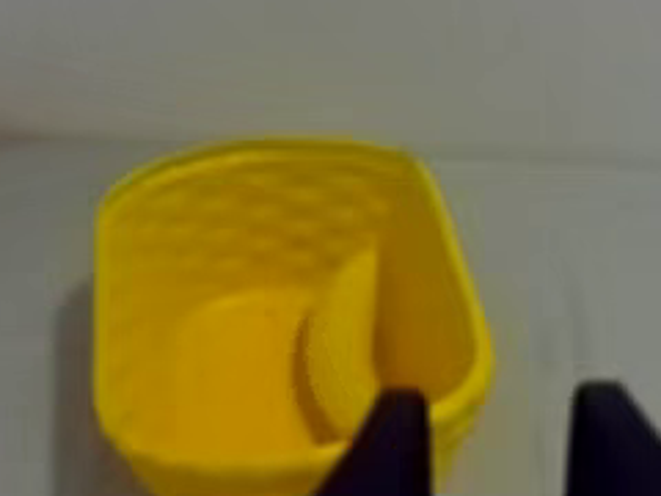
Operator: Need to know if the spot at (563, 155) is further from the camera than the spot at (232, 315).
A: Yes
B: No
Robot: A
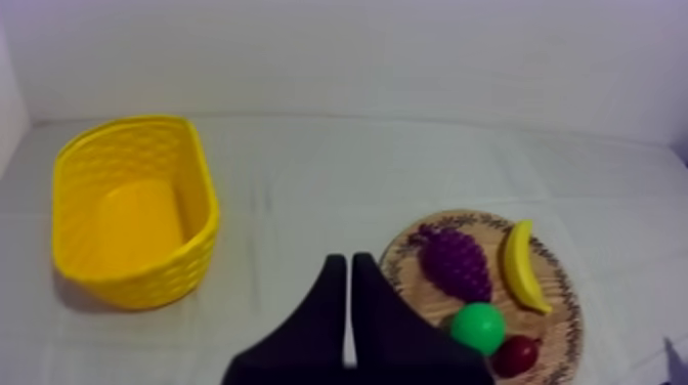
Operator: Need to know if the spot at (148, 96) is further from the camera than the spot at (168, 246).
A: Yes
B: No
Robot: A
